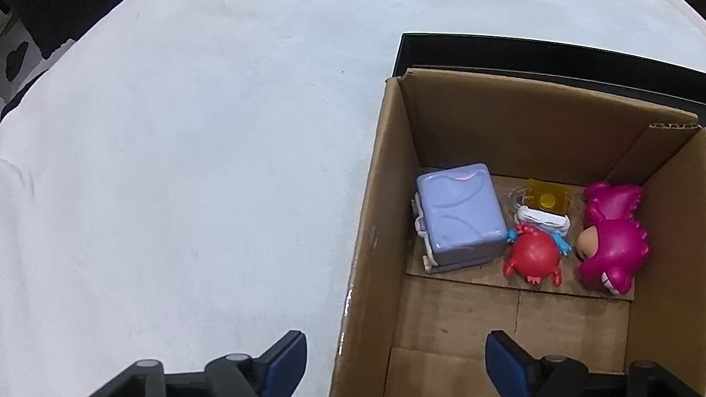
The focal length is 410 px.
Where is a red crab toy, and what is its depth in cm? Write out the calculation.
Position in the image: (534, 256)
Edge pixels: (530, 283), (544, 231)
Apparent size = √((544 - 530)² + (283 - 231)²) = 54 px
Real size ≈ 2.8 cm
Depth = focal length · real size / apparent size = 410 · 2.8 / 54 = 21.3 cm
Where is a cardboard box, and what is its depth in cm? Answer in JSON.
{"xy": [372, 226], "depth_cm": 15.9}
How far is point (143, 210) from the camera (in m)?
0.290
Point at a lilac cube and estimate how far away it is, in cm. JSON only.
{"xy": [459, 218], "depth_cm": 19.3}
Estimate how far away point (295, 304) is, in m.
0.250
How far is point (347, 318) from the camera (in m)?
0.148
